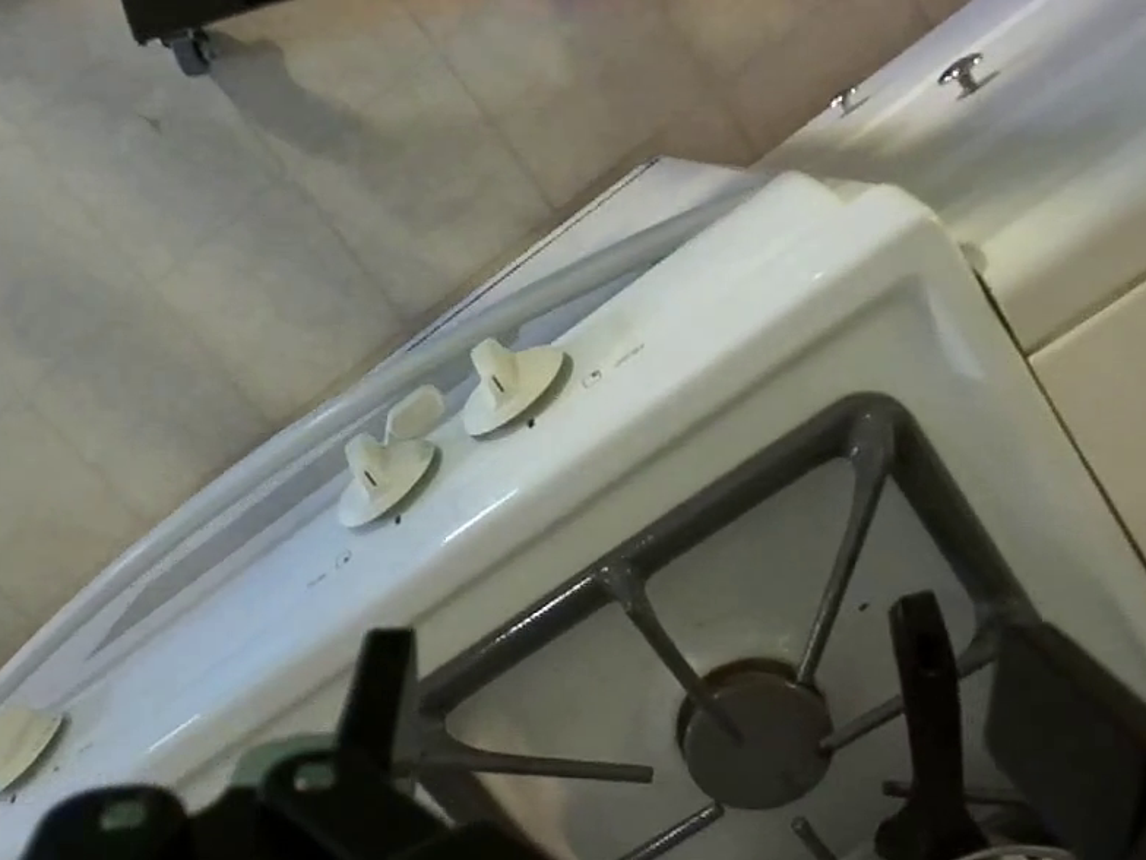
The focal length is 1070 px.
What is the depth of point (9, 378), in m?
1.410
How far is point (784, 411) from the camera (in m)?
0.420
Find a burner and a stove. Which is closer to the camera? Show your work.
Burner: at (754, 770), depth ≈ 49.0 cm
Stove: at (787, 462), depth ≈ 42.4 cm
Comparison: 42.4 < 49.0
Closer: stove
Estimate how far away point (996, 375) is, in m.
0.404
